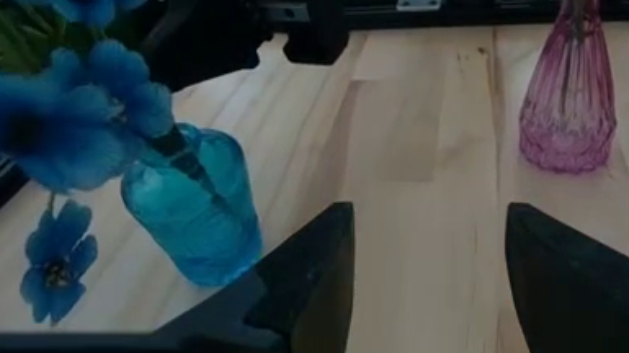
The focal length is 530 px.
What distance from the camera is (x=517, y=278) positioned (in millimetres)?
96

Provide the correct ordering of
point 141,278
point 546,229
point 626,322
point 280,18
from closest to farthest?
point 626,322 → point 546,229 → point 280,18 → point 141,278

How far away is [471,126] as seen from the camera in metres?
0.422

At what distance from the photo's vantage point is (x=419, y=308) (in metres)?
0.302

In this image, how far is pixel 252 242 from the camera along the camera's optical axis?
0.337 meters

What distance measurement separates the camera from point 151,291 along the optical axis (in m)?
0.356

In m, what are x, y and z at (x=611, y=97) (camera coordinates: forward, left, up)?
(0.329, -0.200, 0.053)

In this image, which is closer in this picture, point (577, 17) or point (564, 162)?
point (577, 17)

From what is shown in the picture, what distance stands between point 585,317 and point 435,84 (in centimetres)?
43.3

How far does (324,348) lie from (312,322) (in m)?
0.010

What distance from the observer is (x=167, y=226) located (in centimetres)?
29.8

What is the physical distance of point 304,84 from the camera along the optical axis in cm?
52.8

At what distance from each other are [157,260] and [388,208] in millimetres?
159

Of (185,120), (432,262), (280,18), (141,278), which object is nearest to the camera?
(280,18)

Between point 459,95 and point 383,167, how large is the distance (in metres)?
0.116

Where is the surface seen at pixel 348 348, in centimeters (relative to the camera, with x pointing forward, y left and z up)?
(29.2, -1.9, -9.3)

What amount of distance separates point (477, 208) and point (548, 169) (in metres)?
0.064

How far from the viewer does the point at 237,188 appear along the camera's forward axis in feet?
1.022

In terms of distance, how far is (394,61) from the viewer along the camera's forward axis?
531 mm

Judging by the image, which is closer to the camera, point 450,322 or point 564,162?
point 450,322

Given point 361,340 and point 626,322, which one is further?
point 361,340

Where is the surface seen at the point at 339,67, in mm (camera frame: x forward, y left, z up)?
(543, -26, 113)

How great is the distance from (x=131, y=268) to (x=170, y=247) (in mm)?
76
